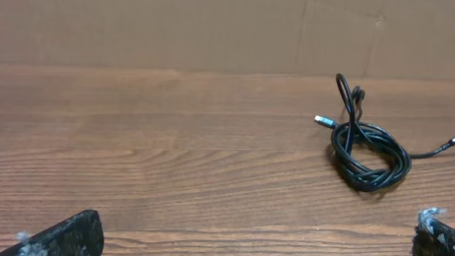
[INFO] gripper advance needed to reach the small plug near x=324, y=121 (centimetres): 35.4
[INFO] the small plug near x=324, y=121 lateral offset from the gripper axis (centimetres; use signs: + is right): +9.1
